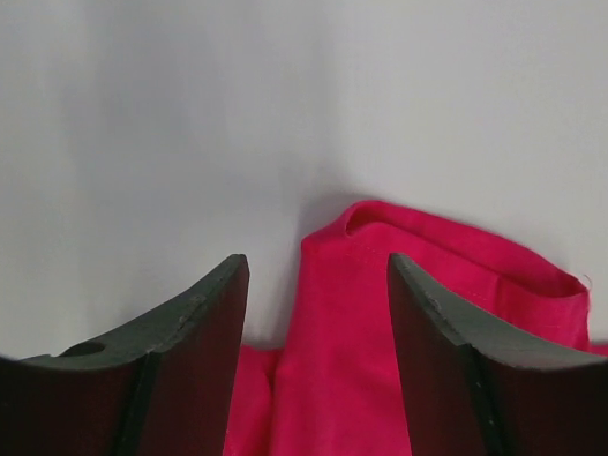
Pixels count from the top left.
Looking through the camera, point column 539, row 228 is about 21.8cm away.
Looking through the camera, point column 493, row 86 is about 20.1cm away.
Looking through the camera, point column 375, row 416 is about 20.7cm away.
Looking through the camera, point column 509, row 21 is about 19.8cm away.
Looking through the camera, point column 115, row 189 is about 17.8cm away.
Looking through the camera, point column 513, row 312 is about 21.4cm away.
